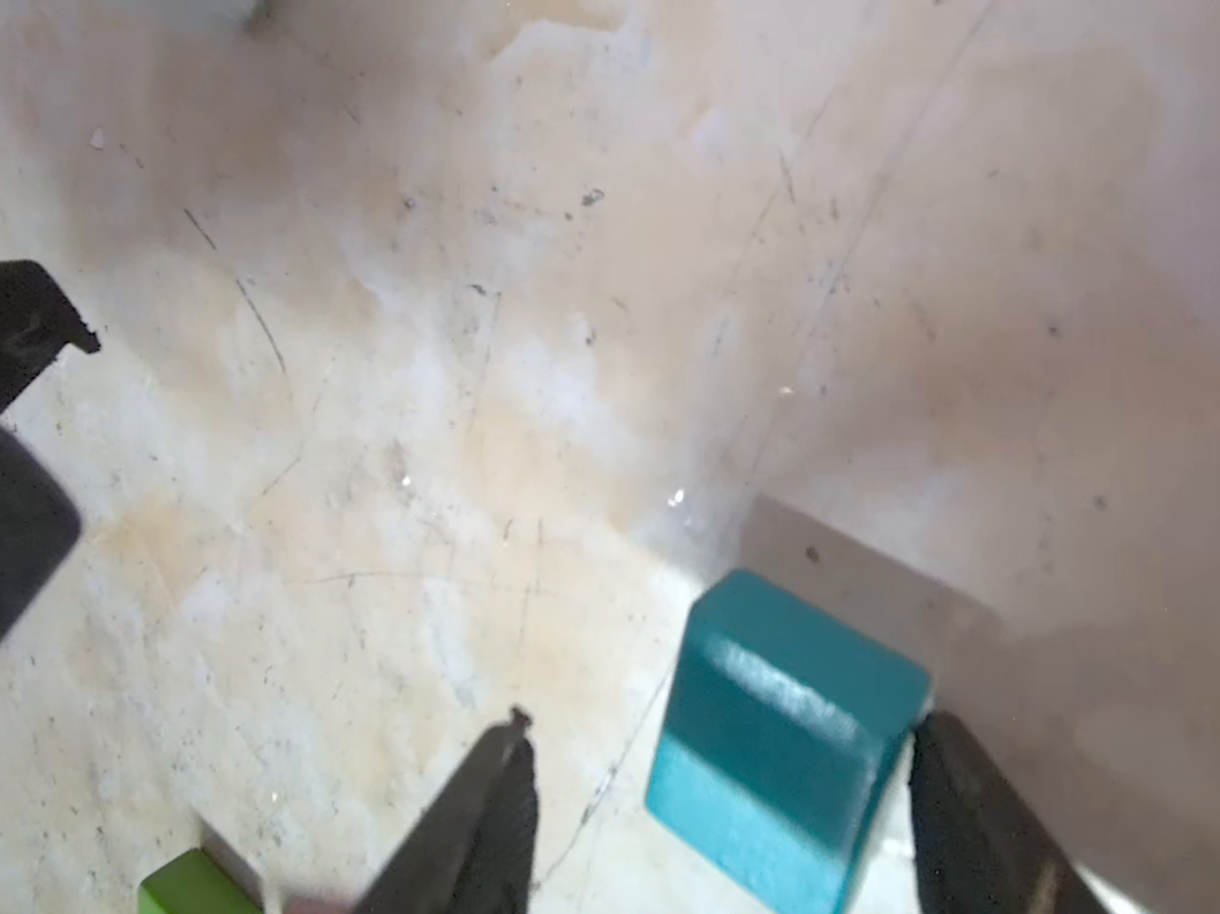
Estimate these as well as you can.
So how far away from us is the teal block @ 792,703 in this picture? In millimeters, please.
~94 millimeters.
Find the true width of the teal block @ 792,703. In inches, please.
~1.1 inches.
